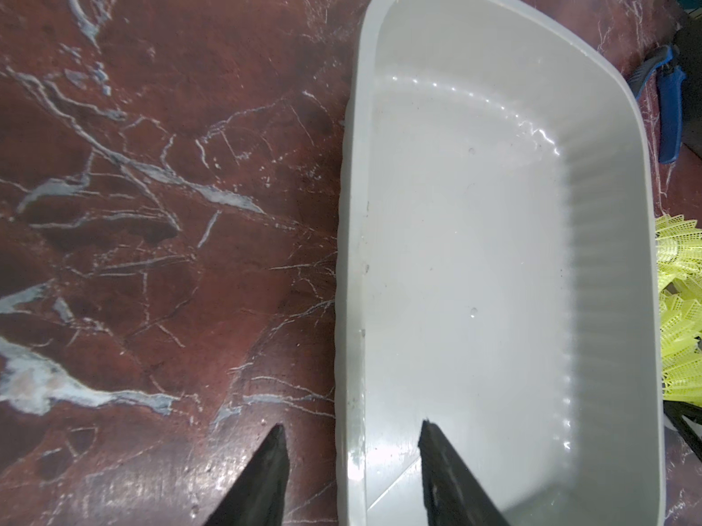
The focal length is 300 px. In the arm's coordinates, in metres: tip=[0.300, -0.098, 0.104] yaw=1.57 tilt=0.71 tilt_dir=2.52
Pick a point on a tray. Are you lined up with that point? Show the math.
Tray: at (351, 233)
Where the gripper would land if lowered straight down: (285, 373)
Error right in the image ≈ 0.011 m
Error up in the image ≈ 0.066 m
Image right, in the arm's axes = (cos(yaw), sin(yaw)) = (cos(1.57), sin(1.57)) = (0.001, 1.000)
Image up, in the arm's axes = (-sin(yaw), cos(yaw)) = (-1.000, 0.001)
Move = error right * image right + error up * image up = 0.011 * (0.001, 1.000) + 0.066 * (-1.000, 0.001) = (-0.066, 0.011) m
Target = tip + move = (0.300, -0.098) + (-0.066, 0.011) = (0.234, -0.087) m
Length of the move = sqrt((-0.066)^2 + 0.011^2) = 0.067 m
Lined up (within 0.02 m)? 0.067 >= 0.02, so no
